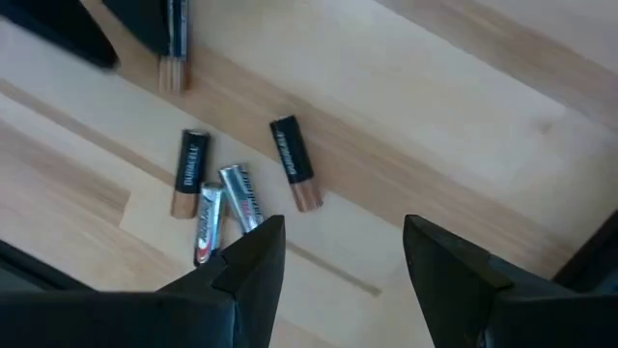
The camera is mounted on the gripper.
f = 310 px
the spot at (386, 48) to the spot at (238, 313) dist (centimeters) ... 13
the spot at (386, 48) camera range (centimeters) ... 15
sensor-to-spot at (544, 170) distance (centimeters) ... 15
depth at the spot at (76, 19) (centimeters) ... 14
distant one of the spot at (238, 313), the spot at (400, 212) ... spot at (400, 212)
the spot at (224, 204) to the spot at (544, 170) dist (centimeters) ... 16
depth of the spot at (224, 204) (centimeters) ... 17
